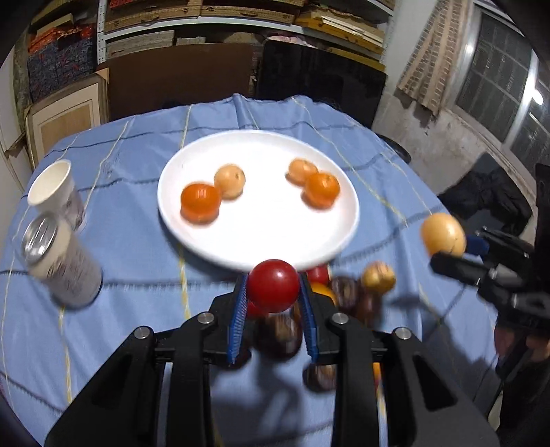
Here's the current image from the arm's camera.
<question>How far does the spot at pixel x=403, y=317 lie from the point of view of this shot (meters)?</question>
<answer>about 0.202 meters</answer>
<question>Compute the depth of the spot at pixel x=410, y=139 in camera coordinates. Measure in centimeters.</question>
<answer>about 124.4 centimeters</answer>
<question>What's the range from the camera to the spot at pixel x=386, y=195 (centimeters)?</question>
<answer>about 32.4 centimeters</answer>
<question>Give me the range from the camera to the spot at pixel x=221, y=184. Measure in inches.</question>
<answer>about 9.5 inches</answer>
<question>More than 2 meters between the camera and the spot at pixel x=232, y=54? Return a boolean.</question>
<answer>false</answer>
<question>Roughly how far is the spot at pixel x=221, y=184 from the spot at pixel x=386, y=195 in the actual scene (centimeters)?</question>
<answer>about 26.9 centimeters</answer>
